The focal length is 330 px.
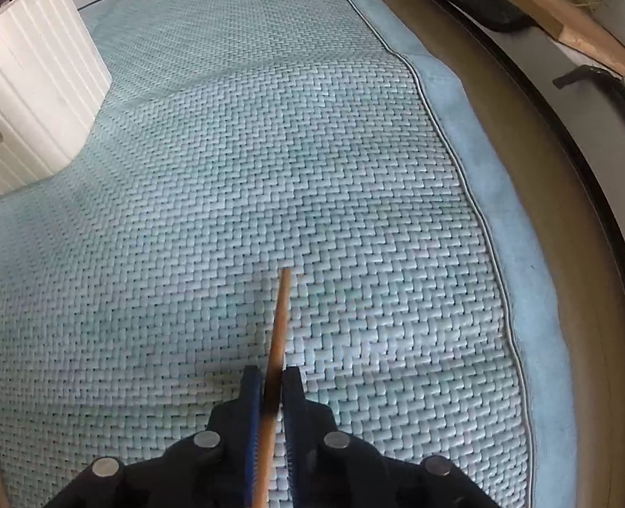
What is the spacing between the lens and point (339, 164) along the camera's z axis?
0.570 feet

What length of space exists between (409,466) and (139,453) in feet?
0.366

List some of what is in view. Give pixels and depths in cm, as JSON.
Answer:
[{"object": "holder", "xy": [24, 95], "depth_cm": 12.1}]

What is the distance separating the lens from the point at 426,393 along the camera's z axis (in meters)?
0.123

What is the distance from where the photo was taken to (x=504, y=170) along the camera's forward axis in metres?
0.178

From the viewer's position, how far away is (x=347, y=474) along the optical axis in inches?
2.48

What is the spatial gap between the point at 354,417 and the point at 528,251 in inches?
5.05

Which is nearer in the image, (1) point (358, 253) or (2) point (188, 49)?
(1) point (358, 253)

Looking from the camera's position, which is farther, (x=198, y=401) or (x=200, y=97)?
(x=200, y=97)

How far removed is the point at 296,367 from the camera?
116 millimetres

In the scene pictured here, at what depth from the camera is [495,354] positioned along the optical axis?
0.130 meters

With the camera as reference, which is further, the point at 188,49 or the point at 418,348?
the point at 188,49

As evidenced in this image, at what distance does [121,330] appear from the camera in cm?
13.2

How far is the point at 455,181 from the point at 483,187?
0.059 feet

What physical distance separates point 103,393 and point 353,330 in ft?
0.387

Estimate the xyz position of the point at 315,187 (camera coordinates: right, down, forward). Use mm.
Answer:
(2, -34, 167)

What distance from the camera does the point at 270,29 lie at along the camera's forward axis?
25.2 centimetres

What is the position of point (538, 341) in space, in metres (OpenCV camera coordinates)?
(0.115, 0.039, 0.132)
